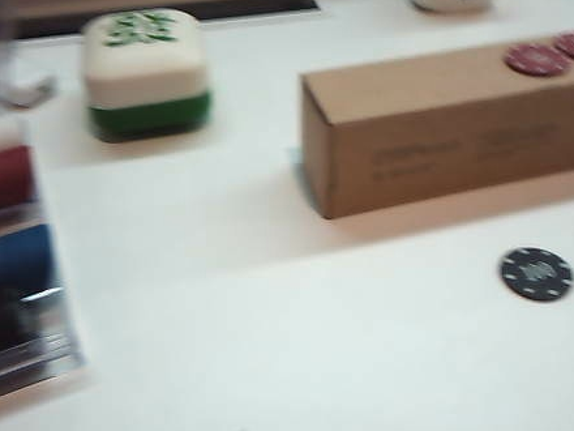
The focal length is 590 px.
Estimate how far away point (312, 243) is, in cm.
34.8
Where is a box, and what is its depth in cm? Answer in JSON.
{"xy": [441, 124], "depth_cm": 34.0}
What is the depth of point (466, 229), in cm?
35.4
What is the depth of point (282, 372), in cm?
28.3
